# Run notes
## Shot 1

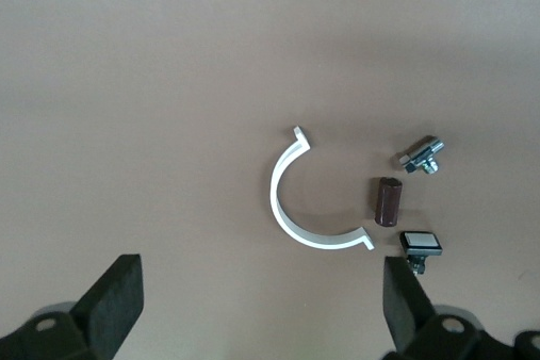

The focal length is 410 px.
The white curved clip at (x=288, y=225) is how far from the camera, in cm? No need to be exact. 56 cm.
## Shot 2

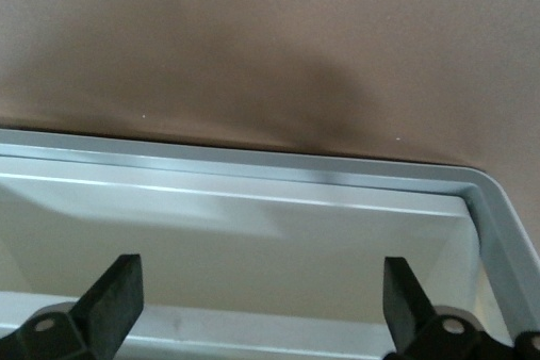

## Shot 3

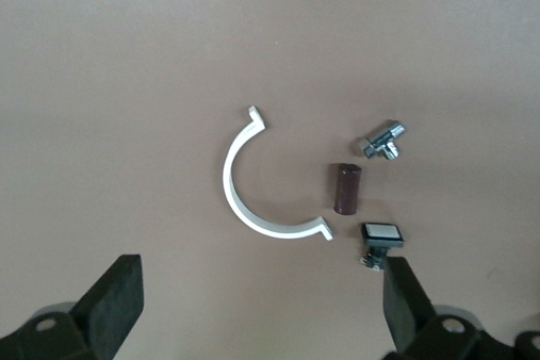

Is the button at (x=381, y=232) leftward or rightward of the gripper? Right.
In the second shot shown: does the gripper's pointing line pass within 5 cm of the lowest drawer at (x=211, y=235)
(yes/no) Yes.
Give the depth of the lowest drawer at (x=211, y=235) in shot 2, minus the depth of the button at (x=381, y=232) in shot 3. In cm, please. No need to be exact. -32 cm.
